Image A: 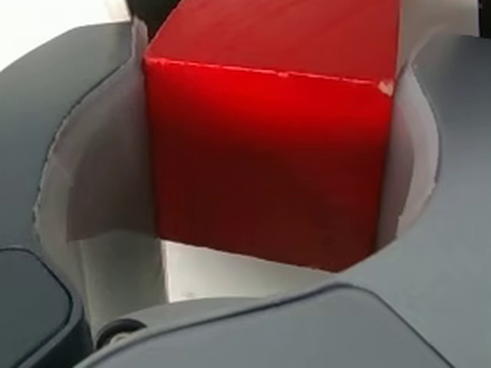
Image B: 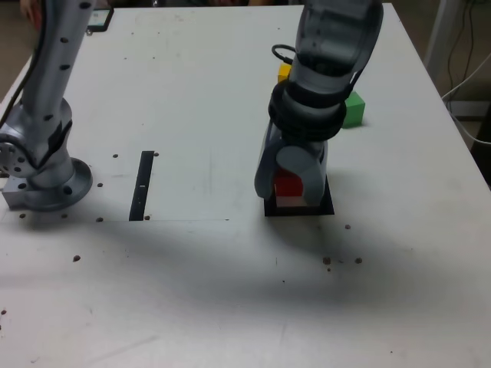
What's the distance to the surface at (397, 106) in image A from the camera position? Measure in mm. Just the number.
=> 102
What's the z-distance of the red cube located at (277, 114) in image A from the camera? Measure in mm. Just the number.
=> 108
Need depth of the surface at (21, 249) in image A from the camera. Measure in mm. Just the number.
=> 73
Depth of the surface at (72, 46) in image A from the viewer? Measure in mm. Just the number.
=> 107
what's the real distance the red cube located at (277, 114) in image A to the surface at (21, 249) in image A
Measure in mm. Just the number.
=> 48
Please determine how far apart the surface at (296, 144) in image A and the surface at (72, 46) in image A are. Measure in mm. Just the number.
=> 39
